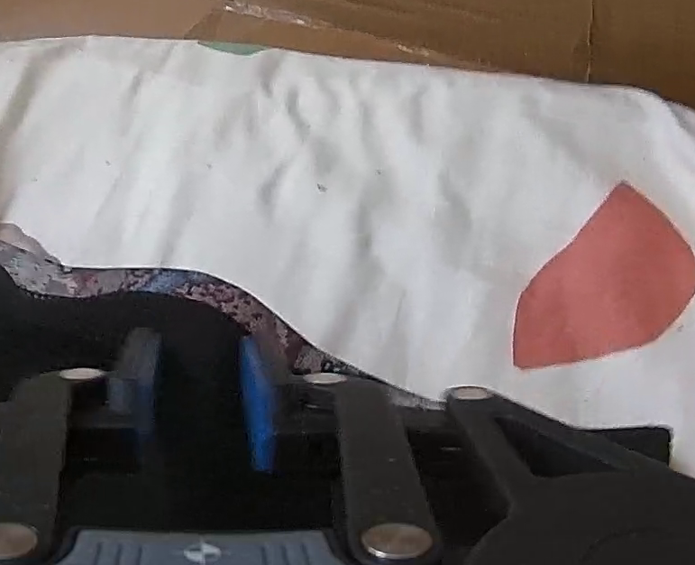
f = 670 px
Taking the point at (657, 291) as the reference, how far behind it is the point at (397, 152) in depth? Roughly is fine.
Approx. 50 mm.
Distance between the point at (494, 208) and the point at (581, 327) please
Roughly is fine.
Approx. 54 mm.
Identify the one closer to the camera: the point at (639, 508) or the point at (494, 208).
The point at (639, 508).
Which one is closer to the lens, the point at (377, 35) or the point at (581, 327), in this image?
The point at (581, 327).
Judge whether the point at (687, 226) lies more than 90 mm away from the camera.
Yes.
Between the point at (687, 226) and the point at (657, 291), what's the distance? Roughly is fine.
Approx. 28 mm.
Report the point-to-point distance between the point at (639, 508) and the point at (377, 35). Roughly is fine.
Approx. 284 mm.
